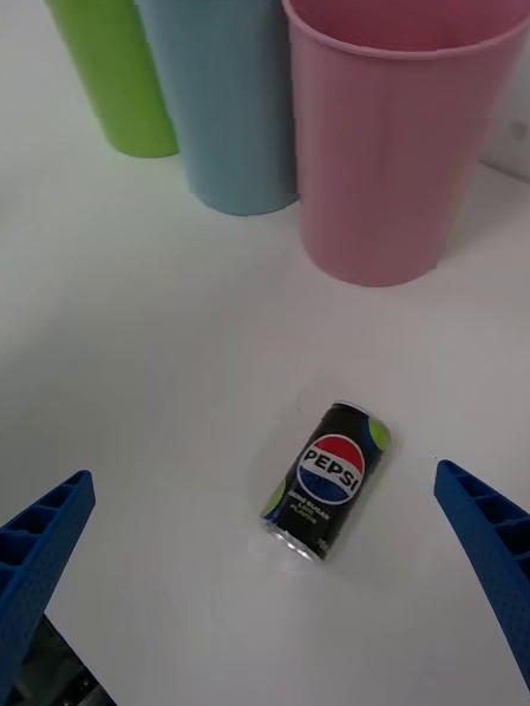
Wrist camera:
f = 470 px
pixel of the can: 326,479
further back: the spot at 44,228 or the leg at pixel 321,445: no leg in view
